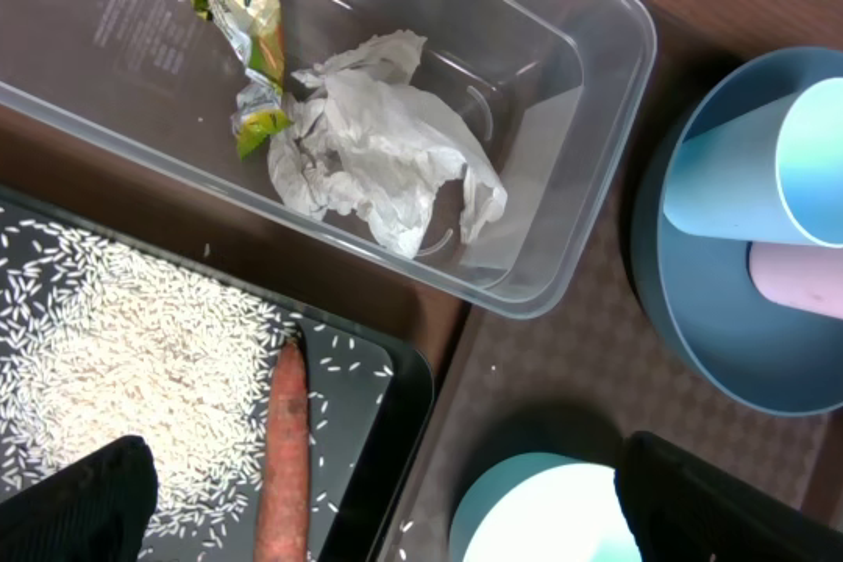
**Question:** Which sideways move, left or right, lines the gripper up with the carrot at 288,455?
Options: left | right
**Answer:** left

**Question:** In this shot from the gripper camera, is the crumpled paper at 378,142 misaligned by more than 0.017 meters from the direction the gripper points?
Options: Yes | No
**Answer:** Yes

**Question:** Is the crumpled paper at 378,142 down or up from the carrot at 288,455 as it appears in the image?
Options: up | down
**Answer:** up

**Question:** Considering only the image's vertical axis, to reach the crumpled paper at 378,142, which way does the black tray at 394,375 need to move?
Options: up | down
**Answer:** up

